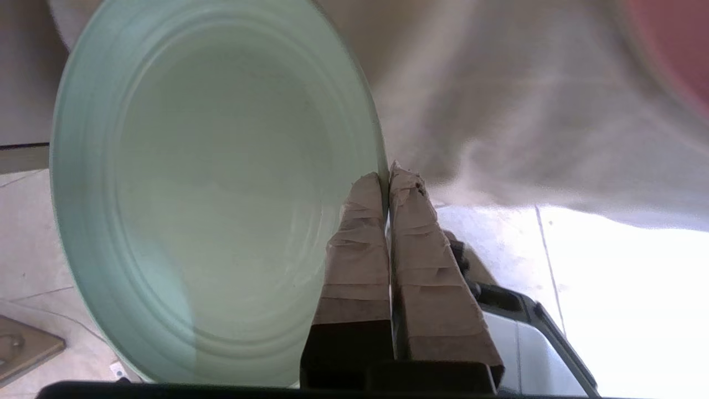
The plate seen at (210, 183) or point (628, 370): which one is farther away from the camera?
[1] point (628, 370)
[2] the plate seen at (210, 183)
1
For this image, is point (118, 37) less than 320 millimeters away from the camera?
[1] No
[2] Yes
2
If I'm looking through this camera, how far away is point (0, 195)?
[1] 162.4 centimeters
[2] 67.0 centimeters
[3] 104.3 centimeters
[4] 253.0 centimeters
3
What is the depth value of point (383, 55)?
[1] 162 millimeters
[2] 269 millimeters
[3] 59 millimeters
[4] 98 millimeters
1
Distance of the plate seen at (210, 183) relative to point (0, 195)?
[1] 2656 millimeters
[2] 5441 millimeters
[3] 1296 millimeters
3
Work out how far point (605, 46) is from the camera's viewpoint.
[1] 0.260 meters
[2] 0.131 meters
2
